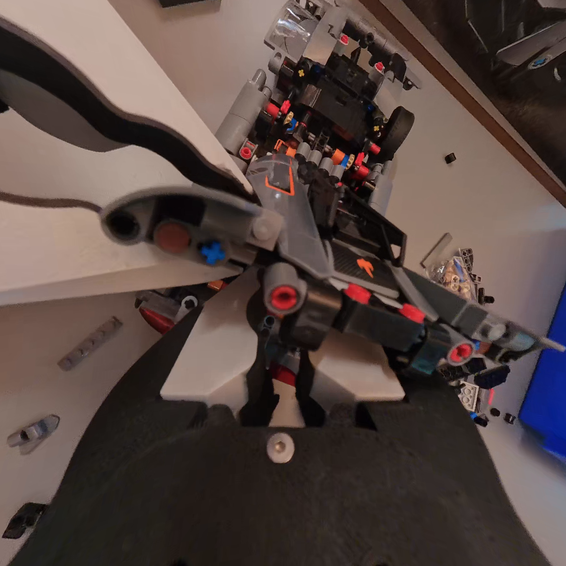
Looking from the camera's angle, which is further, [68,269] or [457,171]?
[457,171]

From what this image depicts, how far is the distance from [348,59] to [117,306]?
23.3 centimetres

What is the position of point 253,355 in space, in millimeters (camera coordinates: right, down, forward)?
(-9, 23, 74)

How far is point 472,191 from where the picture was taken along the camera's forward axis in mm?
257

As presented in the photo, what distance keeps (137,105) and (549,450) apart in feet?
1.230

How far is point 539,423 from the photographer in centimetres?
23.3

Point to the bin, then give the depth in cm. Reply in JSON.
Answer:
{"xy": [548, 383], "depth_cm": 24.6}

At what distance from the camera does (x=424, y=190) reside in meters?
0.240

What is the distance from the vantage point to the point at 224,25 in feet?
0.641

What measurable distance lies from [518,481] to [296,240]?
37.3cm

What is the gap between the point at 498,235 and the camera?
264 millimetres

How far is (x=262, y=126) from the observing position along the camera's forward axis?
0.500ft

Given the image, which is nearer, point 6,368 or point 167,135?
point 167,135

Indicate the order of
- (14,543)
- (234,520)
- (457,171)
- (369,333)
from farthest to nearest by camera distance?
1. (457,171)
2. (14,543)
3. (369,333)
4. (234,520)

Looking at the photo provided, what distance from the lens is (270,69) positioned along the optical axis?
0.521 feet

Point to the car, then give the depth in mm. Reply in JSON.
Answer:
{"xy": [330, 92], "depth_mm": 157}

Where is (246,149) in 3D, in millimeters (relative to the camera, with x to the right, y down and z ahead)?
(-22, -80, 141)

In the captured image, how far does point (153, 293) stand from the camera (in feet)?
0.416

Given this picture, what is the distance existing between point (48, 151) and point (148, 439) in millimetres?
204
